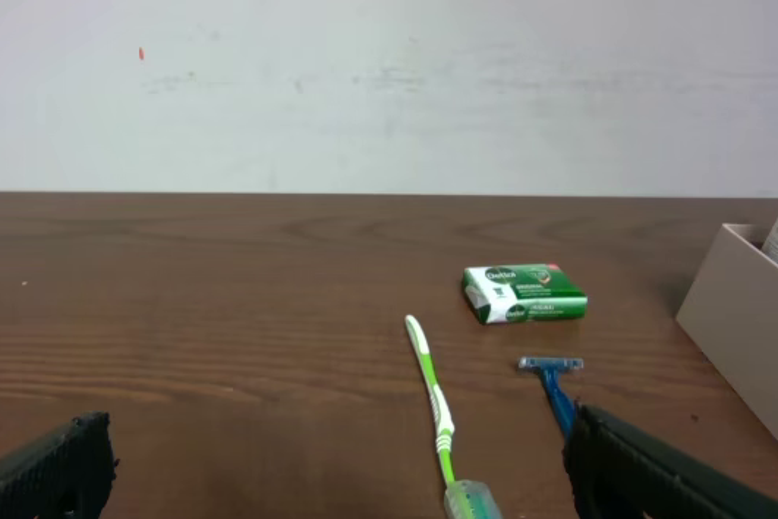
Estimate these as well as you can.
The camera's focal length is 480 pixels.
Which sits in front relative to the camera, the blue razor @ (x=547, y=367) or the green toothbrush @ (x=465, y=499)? Should be the green toothbrush.
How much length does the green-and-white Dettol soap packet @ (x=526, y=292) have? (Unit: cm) Maybe 9.3cm.
